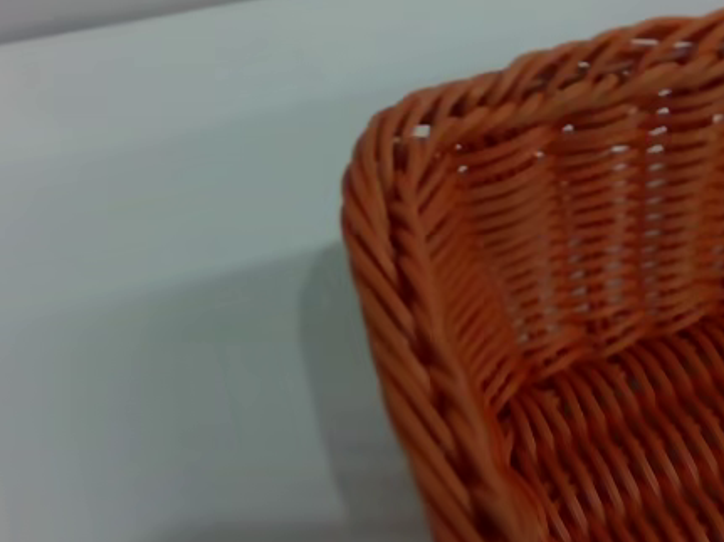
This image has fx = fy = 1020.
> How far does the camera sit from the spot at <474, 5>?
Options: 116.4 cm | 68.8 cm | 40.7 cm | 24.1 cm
40.7 cm
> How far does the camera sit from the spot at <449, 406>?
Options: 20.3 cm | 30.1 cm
20.3 cm
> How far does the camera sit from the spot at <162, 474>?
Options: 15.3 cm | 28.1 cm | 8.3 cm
28.1 cm
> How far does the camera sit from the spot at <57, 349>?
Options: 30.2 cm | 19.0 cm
30.2 cm
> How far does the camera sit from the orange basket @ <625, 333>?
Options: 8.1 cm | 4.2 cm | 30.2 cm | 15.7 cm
30.2 cm
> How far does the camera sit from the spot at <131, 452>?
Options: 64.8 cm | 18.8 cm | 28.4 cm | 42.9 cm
28.4 cm
